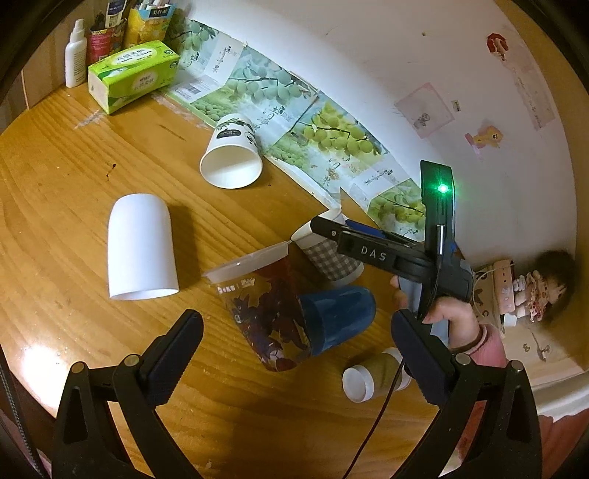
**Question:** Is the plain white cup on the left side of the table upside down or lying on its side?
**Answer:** Upside down

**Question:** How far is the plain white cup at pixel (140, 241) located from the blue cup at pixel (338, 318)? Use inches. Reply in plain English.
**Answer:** The 3D distance between the plain white cup at pixel (140, 241) and the blue cup at pixel (338, 318) comes to 8.0 in.

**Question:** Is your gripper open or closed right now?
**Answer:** My gripper is open.

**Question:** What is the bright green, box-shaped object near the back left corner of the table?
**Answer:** It looks like a pack of tissues.

